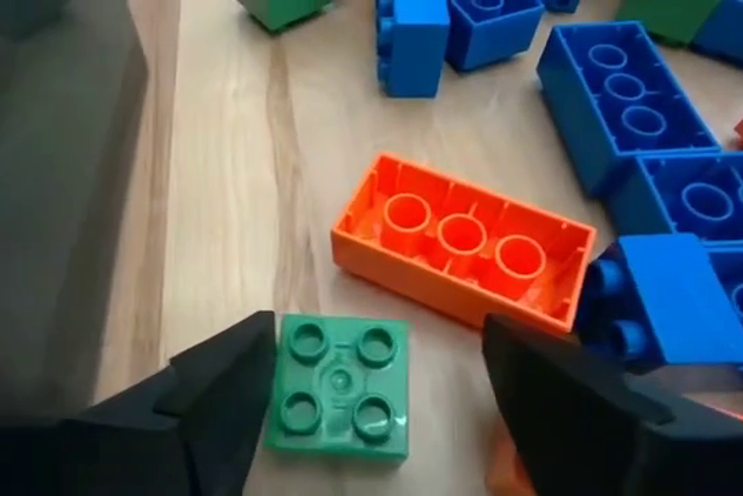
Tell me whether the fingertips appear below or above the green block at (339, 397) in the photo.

above

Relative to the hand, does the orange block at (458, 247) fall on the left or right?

right

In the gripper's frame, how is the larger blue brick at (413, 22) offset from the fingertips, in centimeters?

1.3 centimeters right; 7.5 centimeters up; 7.3 centimeters forward

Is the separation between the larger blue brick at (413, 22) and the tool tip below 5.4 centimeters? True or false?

false

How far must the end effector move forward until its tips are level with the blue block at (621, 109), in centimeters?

5.1 centimeters

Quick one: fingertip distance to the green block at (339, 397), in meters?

0.021 meters

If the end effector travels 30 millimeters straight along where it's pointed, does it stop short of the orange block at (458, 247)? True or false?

false

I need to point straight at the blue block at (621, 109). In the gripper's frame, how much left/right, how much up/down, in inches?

3.1 inches right; 1.9 inches up

